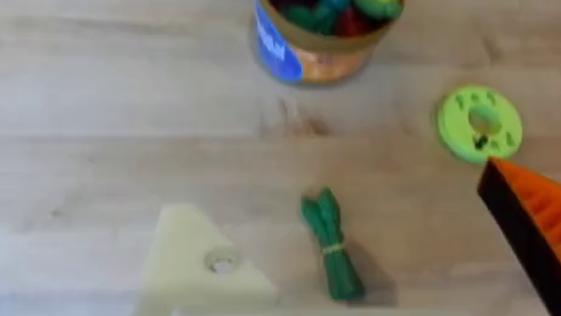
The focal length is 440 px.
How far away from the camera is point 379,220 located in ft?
1.385

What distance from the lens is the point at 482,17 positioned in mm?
551

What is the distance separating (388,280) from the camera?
0.403 m

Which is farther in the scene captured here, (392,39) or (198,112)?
(392,39)

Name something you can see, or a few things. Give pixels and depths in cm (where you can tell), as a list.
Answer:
- brown-orange bucket [325,6]: 41.5 cm
- bare white holder [196,275]
- dark-green vegetable [329,247]: 38.5 cm

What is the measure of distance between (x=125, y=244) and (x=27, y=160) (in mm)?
116

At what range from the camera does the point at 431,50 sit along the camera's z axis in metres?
0.516

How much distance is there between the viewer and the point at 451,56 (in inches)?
20.37

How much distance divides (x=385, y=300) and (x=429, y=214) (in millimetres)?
96

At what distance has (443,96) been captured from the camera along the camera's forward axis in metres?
0.491

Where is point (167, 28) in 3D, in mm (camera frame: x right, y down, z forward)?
(-120, -138, 470)

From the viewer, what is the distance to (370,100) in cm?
47.3

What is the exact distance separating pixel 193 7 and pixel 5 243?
11.61 inches

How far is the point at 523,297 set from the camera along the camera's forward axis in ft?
1.376

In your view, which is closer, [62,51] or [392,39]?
[62,51]

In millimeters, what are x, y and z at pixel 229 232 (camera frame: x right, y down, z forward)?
(-45, 66, 394)

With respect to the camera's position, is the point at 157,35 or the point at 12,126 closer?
the point at 12,126

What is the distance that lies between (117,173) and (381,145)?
0.840ft
